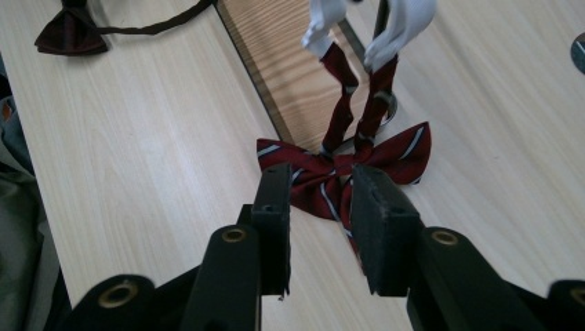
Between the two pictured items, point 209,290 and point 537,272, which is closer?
point 209,290

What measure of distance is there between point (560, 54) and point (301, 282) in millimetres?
305

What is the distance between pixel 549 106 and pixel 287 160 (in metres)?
0.235

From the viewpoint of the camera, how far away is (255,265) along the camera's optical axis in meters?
0.060

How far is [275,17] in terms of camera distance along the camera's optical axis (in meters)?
0.285

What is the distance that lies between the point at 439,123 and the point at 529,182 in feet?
0.285

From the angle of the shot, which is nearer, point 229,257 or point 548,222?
point 229,257

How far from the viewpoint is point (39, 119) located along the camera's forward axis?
0.300 metres

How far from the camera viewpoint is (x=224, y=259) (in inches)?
2.43

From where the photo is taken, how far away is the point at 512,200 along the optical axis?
0.248 metres

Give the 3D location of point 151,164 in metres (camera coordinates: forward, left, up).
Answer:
(0.280, 0.132, 0.000)

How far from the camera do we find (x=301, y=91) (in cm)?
27.0

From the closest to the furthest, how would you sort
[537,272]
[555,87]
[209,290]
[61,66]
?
[209,290] → [537,272] → [555,87] → [61,66]

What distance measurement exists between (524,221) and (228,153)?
25.8 centimetres

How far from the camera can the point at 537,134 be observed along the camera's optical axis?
10.06 inches

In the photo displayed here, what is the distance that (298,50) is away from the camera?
0.277m

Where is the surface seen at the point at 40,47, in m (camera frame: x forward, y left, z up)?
(0.286, 0.241, 0.113)
